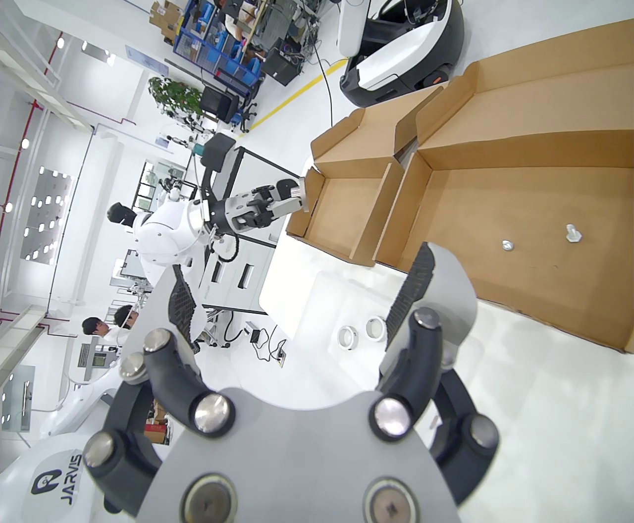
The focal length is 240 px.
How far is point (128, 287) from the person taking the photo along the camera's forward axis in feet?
18.013

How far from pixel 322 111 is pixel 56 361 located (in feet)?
22.823

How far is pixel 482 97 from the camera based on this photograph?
42.5 centimetres

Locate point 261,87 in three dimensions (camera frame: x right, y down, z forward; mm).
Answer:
(-786, -3036, 4203)

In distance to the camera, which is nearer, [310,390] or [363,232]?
[363,232]

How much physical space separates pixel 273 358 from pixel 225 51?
5038mm

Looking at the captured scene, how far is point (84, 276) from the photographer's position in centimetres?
509.2

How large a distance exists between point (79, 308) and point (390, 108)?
23.107ft

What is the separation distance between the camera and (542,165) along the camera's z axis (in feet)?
0.985

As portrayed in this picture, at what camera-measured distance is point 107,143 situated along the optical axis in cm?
498.8

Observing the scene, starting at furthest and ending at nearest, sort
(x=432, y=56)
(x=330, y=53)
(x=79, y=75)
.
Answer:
(x=79, y=75), (x=330, y=53), (x=432, y=56)

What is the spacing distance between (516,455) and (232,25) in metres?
4.724

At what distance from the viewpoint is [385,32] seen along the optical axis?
4.173ft

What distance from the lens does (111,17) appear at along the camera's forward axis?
127.57 inches

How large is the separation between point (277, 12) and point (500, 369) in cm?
437.1

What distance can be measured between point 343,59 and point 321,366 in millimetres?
2839

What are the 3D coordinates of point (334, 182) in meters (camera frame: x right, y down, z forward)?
(0.086, -0.214, 0.702)

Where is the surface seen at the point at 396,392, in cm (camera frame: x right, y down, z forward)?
(2.3, 3.5, 5.9)

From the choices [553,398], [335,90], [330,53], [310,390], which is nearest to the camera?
[553,398]

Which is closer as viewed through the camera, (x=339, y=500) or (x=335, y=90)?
(x=339, y=500)

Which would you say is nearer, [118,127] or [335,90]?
[335,90]

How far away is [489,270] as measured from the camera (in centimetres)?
33.4

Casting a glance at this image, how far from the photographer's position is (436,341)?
0.221 feet
